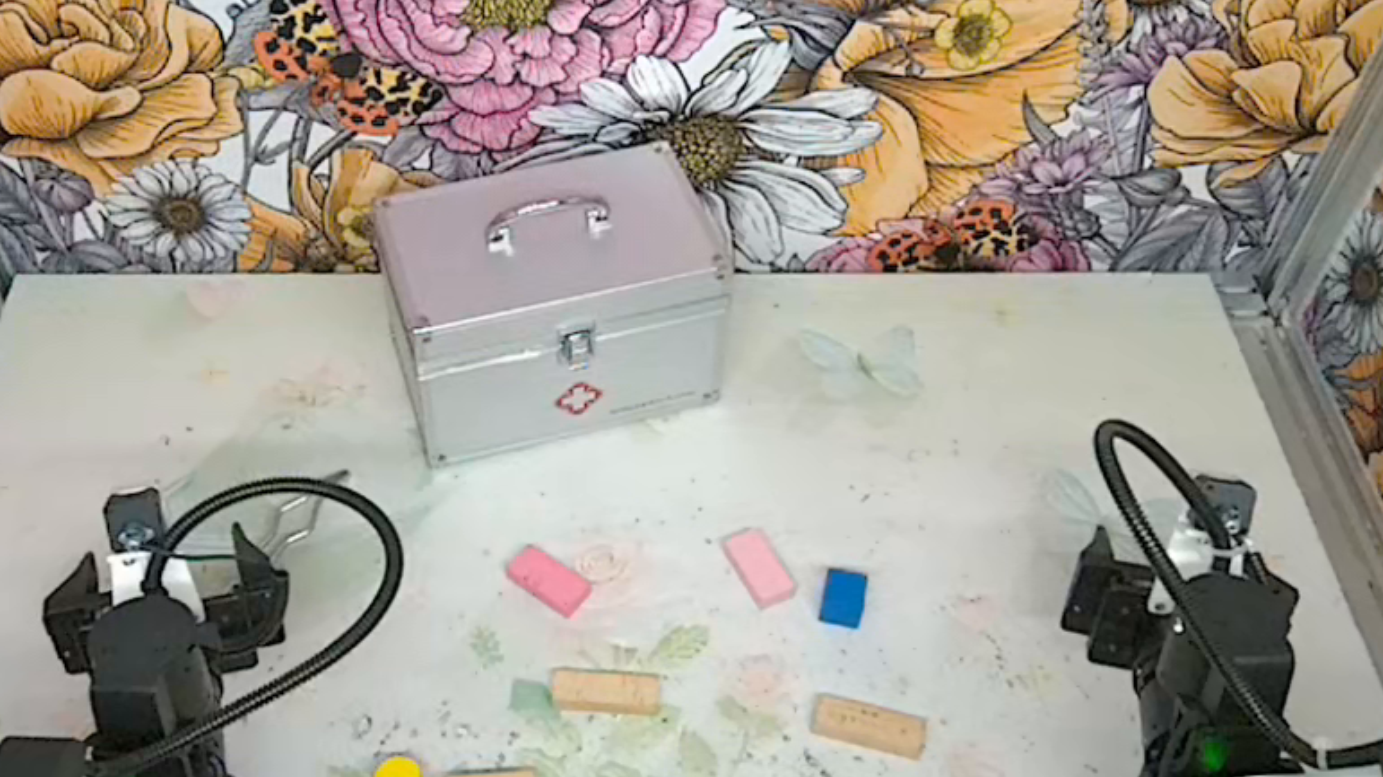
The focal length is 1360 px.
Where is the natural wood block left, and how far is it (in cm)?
(576, 688), 96.7 cm
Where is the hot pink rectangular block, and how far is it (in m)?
(539, 575), 1.031 m
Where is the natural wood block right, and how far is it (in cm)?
(897, 731), 94.7 cm
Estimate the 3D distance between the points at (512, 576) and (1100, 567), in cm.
41.6
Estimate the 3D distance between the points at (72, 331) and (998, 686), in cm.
82.0
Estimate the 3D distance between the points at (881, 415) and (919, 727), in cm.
30.1
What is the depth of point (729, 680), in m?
0.984
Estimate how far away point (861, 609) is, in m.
0.998
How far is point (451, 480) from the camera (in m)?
1.096
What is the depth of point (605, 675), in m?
0.980
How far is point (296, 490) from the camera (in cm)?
80.3
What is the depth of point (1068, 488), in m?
1.098
